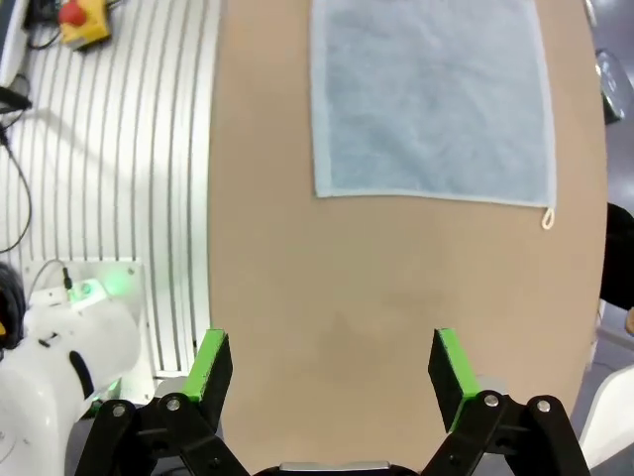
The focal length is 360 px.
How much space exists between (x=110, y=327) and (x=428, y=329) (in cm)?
42.8

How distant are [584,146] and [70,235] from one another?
2.691ft

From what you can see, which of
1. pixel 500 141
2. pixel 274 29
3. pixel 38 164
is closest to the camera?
pixel 274 29

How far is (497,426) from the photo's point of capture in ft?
0.269

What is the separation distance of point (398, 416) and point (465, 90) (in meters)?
0.430

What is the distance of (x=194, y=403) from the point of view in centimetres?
9.4

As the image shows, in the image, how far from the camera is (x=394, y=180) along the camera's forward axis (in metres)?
0.400

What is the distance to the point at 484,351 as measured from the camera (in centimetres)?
44.2

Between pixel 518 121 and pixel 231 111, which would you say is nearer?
pixel 231 111

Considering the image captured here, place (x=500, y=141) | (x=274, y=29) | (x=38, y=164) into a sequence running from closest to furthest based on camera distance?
(x=274, y=29) < (x=500, y=141) < (x=38, y=164)

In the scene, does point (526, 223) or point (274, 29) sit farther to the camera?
point (526, 223)

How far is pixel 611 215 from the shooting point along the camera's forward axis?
0.968 metres

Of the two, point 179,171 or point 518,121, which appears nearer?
point 518,121

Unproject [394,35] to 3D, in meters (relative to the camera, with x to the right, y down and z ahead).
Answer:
(0.092, -0.252, 0.382)

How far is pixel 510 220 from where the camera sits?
0.426m

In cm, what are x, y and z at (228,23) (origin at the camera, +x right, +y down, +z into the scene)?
(-10.5, -25.4, 35.6)

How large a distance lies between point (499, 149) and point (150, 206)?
1.623ft

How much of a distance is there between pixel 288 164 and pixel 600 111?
20.38 inches

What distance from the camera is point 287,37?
1.205 feet

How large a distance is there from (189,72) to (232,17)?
0.156 meters

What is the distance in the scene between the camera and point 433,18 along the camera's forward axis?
1.266 feet

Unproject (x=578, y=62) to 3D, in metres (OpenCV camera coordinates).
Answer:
(0.418, -0.290, 0.421)

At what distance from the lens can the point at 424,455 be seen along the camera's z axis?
1.477 feet
